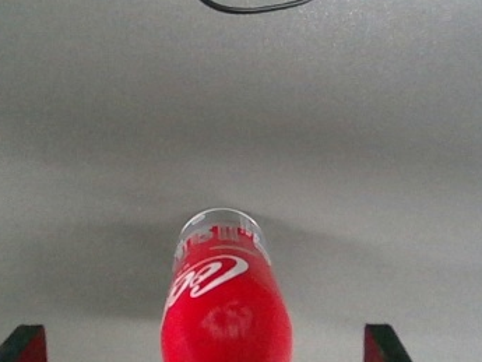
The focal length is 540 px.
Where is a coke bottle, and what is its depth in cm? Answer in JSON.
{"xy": [227, 352], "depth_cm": 16.8}
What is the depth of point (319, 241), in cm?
31.2
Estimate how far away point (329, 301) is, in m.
0.318
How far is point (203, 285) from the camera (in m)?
0.200
